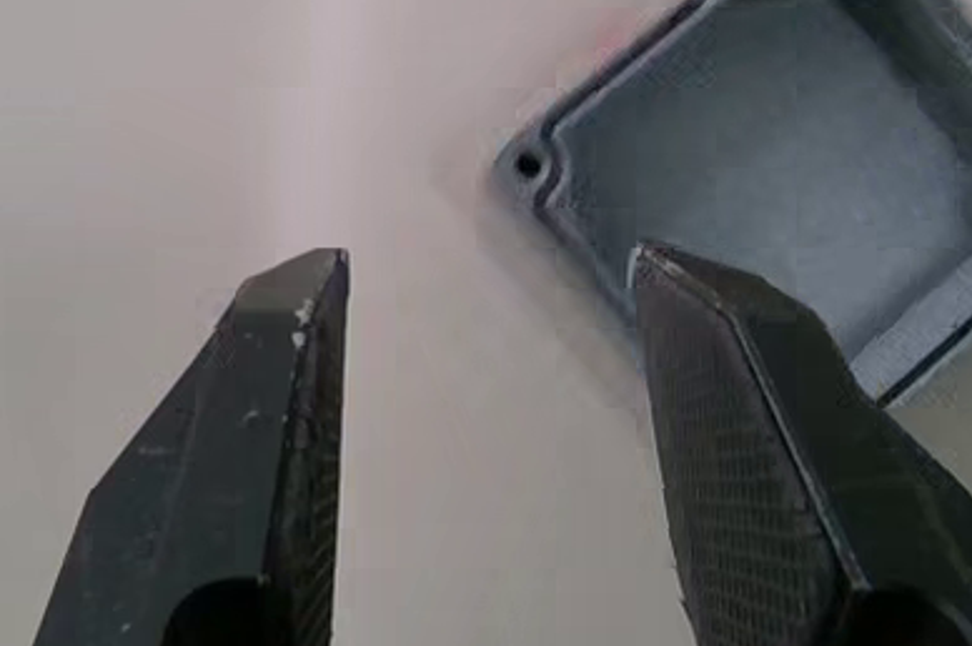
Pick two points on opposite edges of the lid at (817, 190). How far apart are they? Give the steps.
Real size ≈ 6.8 cm
Endpoints: (669, 15), (953, 352)
Size in pixels = √((953 - 669)² + (352 - 15)²) = 441 px
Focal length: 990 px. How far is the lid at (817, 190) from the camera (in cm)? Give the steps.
Distance = focal length · real size / size in pixels = 990 · 6.8 / 441 = 15.3 cm
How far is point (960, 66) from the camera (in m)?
0.158
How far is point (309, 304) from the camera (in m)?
0.078
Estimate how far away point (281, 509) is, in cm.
6.3
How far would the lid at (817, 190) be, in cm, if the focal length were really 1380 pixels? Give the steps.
Distance = focal length · real size / size in pixels = 1380 · 6.8 / 441 = 21.3 cm
